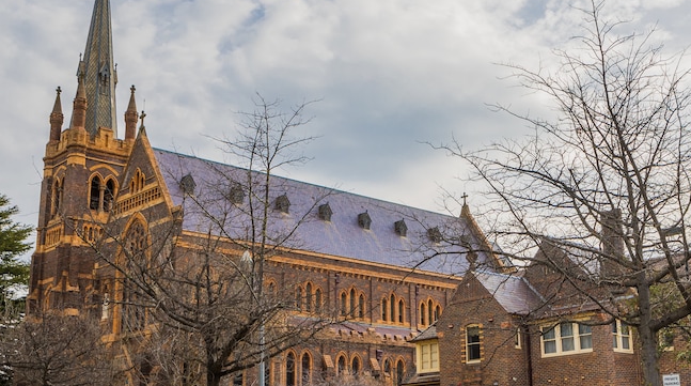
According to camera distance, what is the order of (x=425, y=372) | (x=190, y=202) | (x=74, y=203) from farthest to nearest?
1. (x=74, y=203)
2. (x=190, y=202)
3. (x=425, y=372)

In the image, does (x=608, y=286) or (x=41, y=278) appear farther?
(x=41, y=278)

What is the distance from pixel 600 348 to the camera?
97.6 feet

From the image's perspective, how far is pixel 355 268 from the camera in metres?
57.9

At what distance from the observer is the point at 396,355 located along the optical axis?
54.5 meters

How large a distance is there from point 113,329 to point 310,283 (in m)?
12.5

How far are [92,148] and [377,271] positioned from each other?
922 inches

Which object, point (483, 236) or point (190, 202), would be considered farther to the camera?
point (190, 202)

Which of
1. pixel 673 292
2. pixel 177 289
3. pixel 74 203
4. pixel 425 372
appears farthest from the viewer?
pixel 74 203

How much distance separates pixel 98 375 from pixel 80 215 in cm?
2147

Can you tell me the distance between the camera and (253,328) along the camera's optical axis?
21.4 meters

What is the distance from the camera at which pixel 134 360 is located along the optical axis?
44.9 m

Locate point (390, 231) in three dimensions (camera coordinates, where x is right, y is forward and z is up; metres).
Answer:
(3.58, 65.49, -3.07)

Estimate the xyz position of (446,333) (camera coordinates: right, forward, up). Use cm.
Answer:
(424, 3414, -586)

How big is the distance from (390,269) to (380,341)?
7.75 m

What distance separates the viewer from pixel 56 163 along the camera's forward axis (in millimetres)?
65350

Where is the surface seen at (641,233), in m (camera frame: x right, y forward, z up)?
(4.76, 12.95, -0.65)

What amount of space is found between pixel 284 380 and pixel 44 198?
27.8m

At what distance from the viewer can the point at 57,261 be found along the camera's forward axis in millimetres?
59634

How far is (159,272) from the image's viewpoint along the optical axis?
21.2 metres

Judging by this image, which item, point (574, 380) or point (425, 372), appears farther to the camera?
point (425, 372)

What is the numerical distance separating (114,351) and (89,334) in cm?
667

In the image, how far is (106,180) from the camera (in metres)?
63.7
